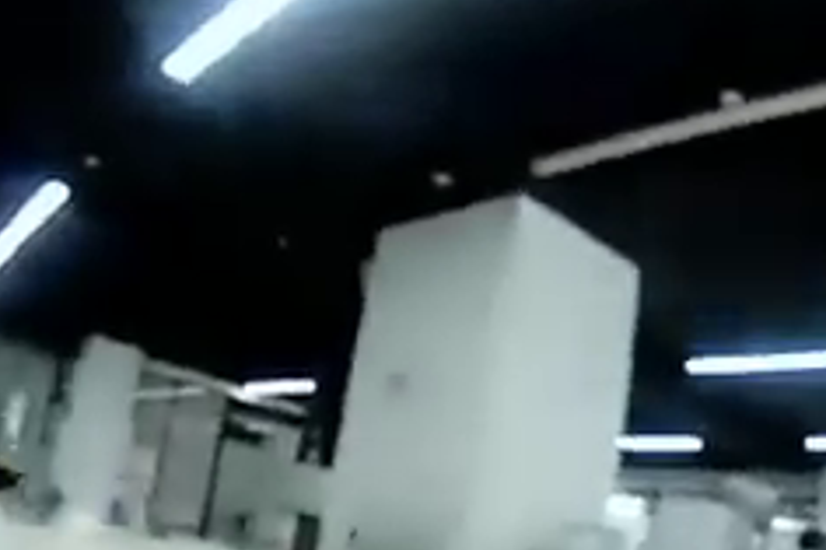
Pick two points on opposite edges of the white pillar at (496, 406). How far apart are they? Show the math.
Physical size ≈ 137.5 cm
Edge pixels: (352, 380), (617, 429)
Size in pixels = √((617 − 352)² + (429 − 380)²) = 269 px
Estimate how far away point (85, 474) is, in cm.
493.9
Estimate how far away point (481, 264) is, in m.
3.473
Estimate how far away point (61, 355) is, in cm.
554.3
